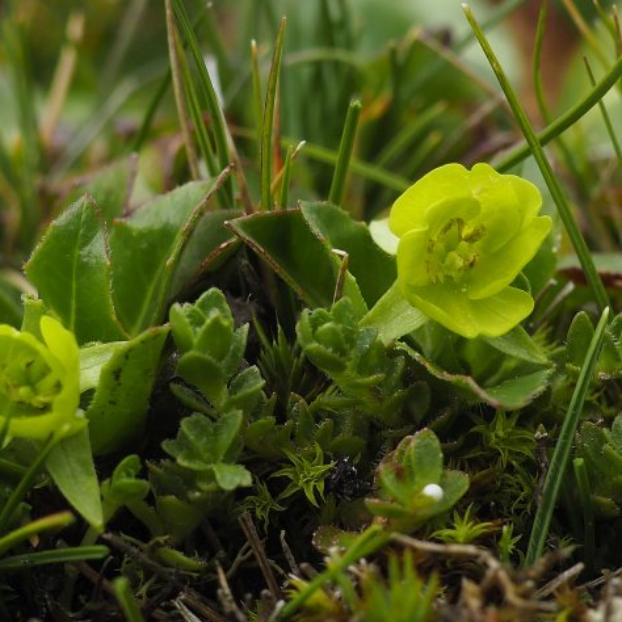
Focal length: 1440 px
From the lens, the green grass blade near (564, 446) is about 15.4 cm away.
